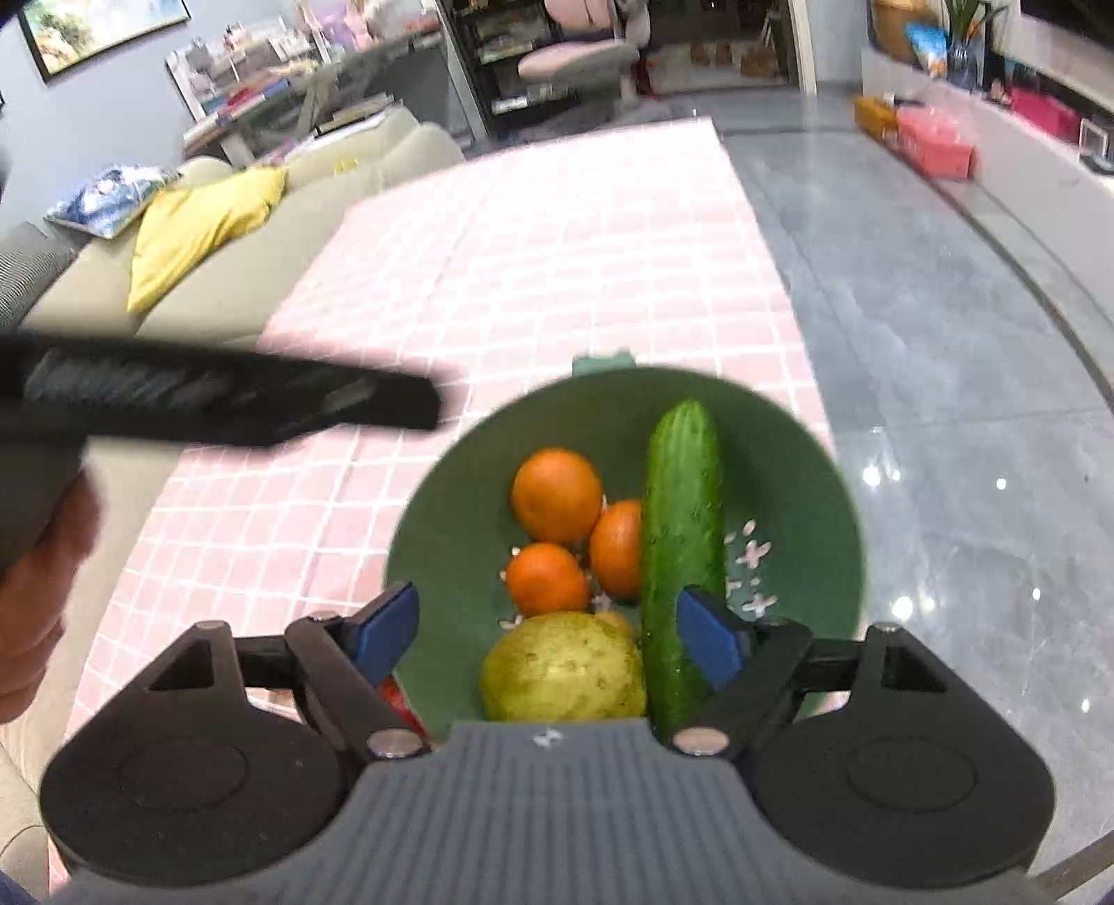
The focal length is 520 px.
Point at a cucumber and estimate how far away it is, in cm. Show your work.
Location: (682, 510)
Edges: (642, 569), (725, 570)
Span in the image = sqrt((725 - 642)**2 + (570 - 569)**2) = 83 px
True span ~ 3.6 cm
Depth = focal length * true span / span in the image = 520 * 3.6 / 83 = 22.6 cm
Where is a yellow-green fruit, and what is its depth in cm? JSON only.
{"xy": [562, 667], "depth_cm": 18.5}
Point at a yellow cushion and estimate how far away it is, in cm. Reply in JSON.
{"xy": [187, 224], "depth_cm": 96.4}
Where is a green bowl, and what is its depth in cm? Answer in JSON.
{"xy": [458, 532], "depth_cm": 25.5}
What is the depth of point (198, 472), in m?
0.461
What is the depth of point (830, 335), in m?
0.884
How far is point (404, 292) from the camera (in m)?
0.540
